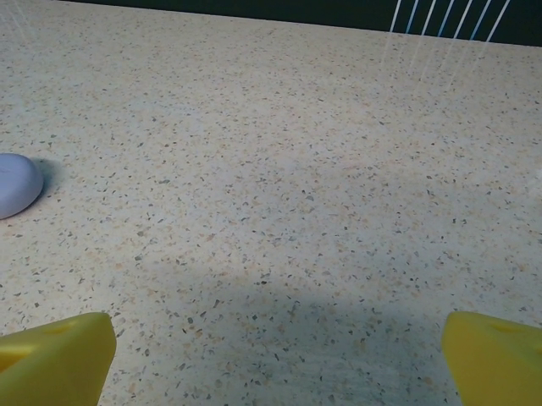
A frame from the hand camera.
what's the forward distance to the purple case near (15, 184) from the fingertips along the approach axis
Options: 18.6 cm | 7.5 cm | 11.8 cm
11.8 cm
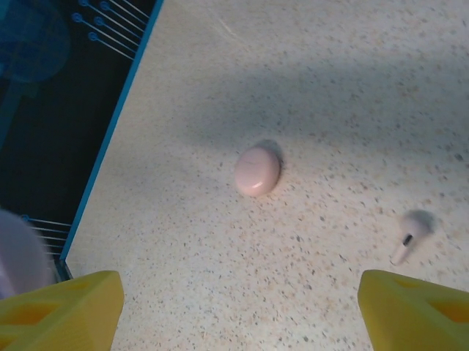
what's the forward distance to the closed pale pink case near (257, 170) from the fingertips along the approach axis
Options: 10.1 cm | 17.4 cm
17.4 cm
